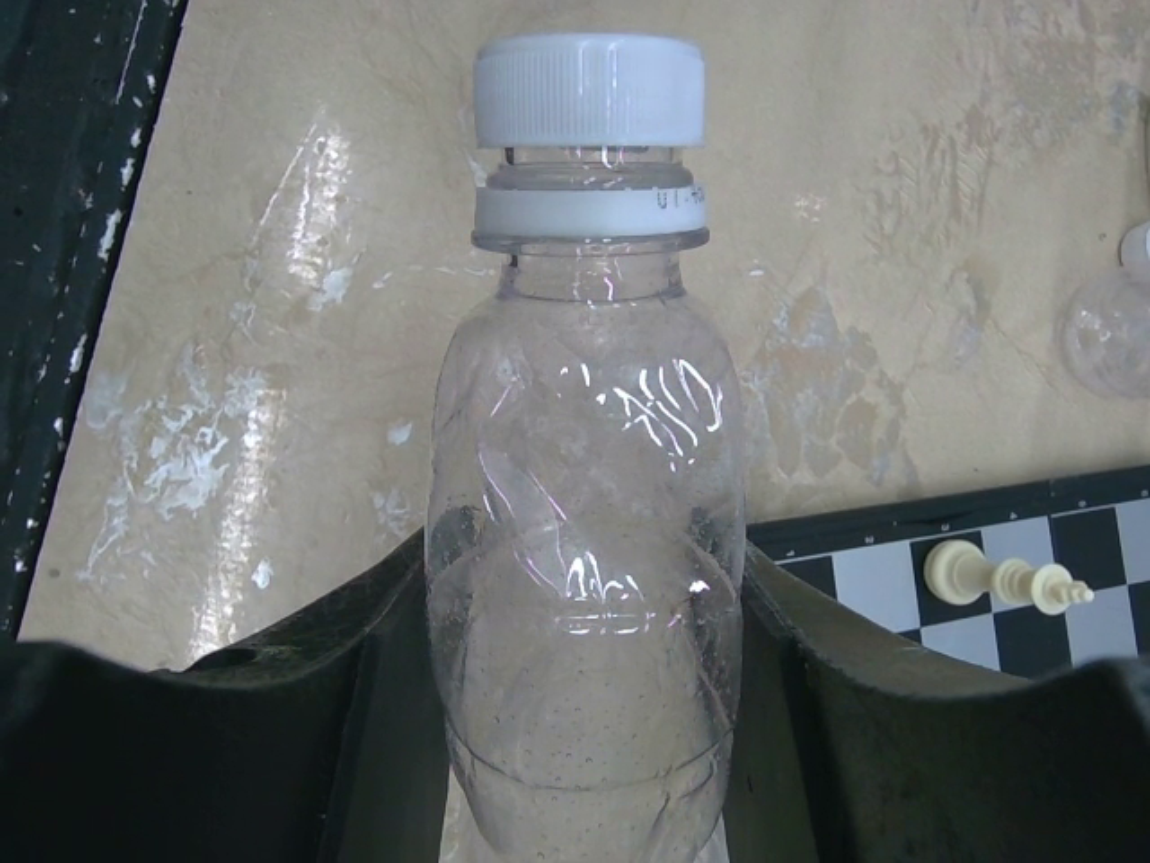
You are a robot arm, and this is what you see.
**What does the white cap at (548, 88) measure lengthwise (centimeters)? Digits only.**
2.8

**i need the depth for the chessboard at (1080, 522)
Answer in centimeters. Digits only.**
30.6

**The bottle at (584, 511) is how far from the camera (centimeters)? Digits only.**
8.7

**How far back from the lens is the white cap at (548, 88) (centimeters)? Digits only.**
7.9

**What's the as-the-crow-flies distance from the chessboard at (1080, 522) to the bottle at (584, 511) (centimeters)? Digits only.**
30.9

